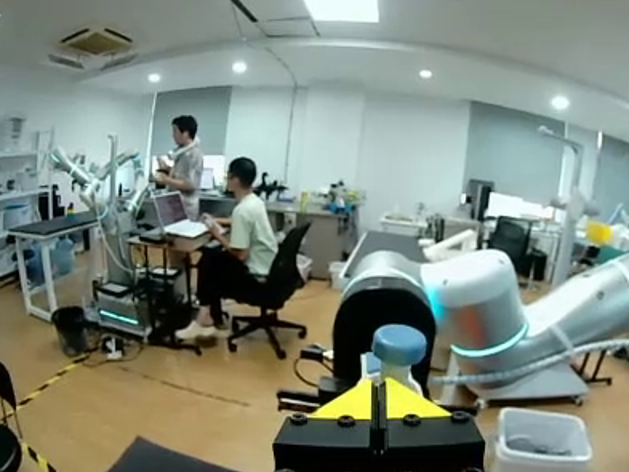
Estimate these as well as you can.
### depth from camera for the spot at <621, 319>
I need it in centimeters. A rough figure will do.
approximately 27 centimeters

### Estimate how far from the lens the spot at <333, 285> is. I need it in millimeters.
approximately 3554 millimeters

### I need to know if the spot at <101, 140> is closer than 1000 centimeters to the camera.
yes

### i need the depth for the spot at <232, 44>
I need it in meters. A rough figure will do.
approximately 3.25 meters

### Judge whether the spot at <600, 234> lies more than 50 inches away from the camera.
yes

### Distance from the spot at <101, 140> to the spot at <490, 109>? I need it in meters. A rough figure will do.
approximately 6.02 meters

